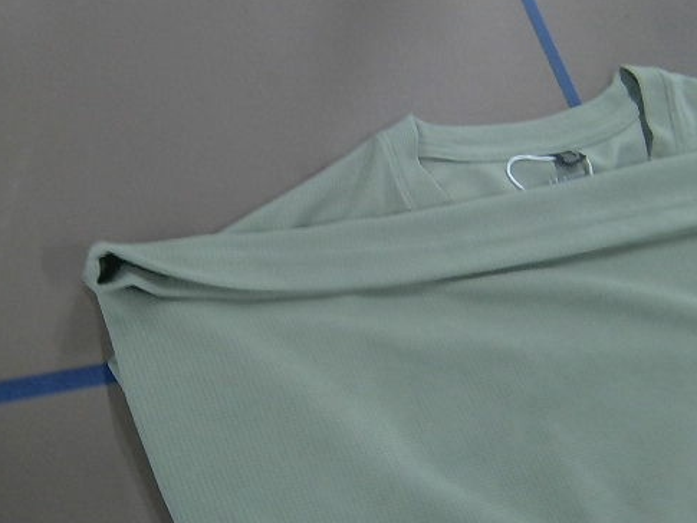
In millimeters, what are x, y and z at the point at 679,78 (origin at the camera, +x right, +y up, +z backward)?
(216, 120, -455)

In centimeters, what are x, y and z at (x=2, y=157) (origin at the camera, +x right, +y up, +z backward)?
(-16.6, 5.0, -31.3)

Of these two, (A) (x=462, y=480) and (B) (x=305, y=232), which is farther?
(B) (x=305, y=232)

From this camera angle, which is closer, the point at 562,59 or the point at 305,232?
the point at 305,232

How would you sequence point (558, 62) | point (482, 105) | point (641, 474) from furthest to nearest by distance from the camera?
point (558, 62)
point (482, 105)
point (641, 474)

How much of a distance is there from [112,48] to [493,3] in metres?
0.241

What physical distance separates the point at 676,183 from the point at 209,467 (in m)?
0.318

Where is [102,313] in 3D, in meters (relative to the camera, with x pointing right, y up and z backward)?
(-0.111, -0.024, -0.296)

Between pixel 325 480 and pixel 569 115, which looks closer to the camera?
pixel 325 480

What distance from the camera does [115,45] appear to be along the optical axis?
13.90 inches

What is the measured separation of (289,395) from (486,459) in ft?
0.321

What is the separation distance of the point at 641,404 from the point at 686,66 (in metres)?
0.247

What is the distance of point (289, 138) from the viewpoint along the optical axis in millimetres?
358

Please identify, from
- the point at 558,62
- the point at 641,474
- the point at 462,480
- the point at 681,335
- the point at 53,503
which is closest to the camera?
the point at 53,503

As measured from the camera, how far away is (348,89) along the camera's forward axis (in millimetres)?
382

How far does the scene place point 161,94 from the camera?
0.348m

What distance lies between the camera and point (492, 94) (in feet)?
1.340

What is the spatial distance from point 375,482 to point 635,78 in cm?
31.2

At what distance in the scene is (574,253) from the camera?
0.371 metres

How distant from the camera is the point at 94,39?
13.87 inches

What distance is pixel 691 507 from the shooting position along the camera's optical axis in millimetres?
332

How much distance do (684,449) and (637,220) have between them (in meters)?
0.128

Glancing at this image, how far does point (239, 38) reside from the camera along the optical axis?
37.6cm
